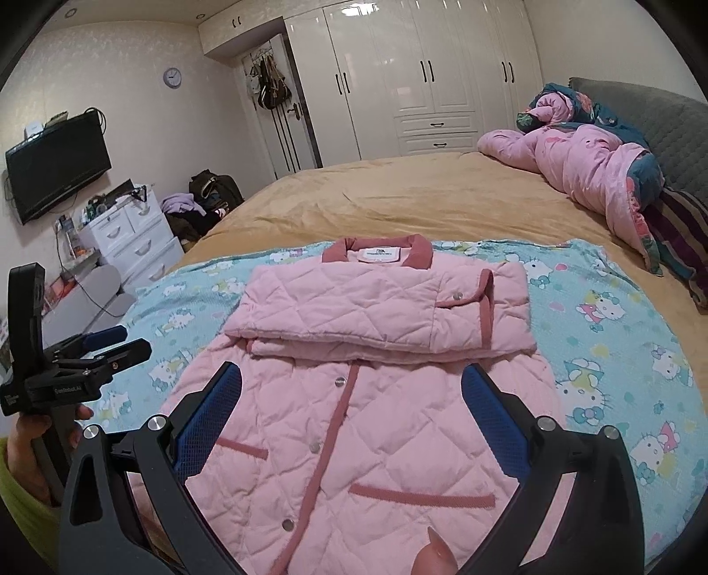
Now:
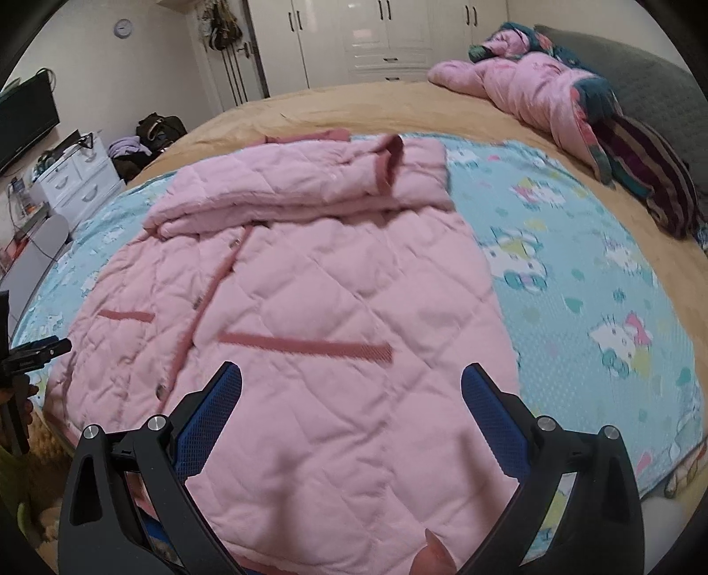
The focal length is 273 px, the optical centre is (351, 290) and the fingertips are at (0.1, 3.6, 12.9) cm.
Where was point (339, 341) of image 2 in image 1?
[458, 495]
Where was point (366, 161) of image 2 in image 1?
[469, 312]
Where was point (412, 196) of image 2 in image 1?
[508, 346]
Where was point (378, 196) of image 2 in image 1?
[480, 349]
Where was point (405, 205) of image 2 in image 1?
[501, 354]
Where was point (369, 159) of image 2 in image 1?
[472, 311]
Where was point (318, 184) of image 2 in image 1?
[426, 335]
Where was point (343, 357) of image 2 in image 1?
[462, 507]
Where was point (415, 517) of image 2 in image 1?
out of view
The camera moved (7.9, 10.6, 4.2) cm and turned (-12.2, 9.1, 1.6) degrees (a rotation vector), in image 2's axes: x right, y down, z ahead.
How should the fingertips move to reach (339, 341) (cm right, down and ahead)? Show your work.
Match in image 1: (458, 495)
Lens distortion: too large to triangulate
Depth by eye ≈ 19.0 cm
Right of the camera = (x - centre x) · depth / focal length = (339 - 351) · 19.0 / 273 = -0.8 cm
Down from the camera = (y - centre y) · depth / focal length = (341 - 290) · 19.0 / 273 = 3.5 cm
Offset = (right, down, depth) - fingertips = (-0.8, 3.5, 19.0) - (0.1, 3.6, 12.9) = (-0.9, -0.1, 6.1) cm
If I closed now, would that point be between the fingertips? no
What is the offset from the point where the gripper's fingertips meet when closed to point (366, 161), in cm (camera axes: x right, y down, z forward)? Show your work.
Match in image 1: (469, 312)
Lens distortion: too large to triangulate
Depth by eye ≈ 28.2 cm
Right of the camera ≈ 1.7 cm
Down from the camera ≈ -14.5 cm
Offset = (right, down, depth) - fingertips = (1.7, -14.5, 28.2) - (0.1, 3.6, 12.9) = (1.6, -18.1, 15.3) cm
If I closed now, would that point be between the fingertips? no
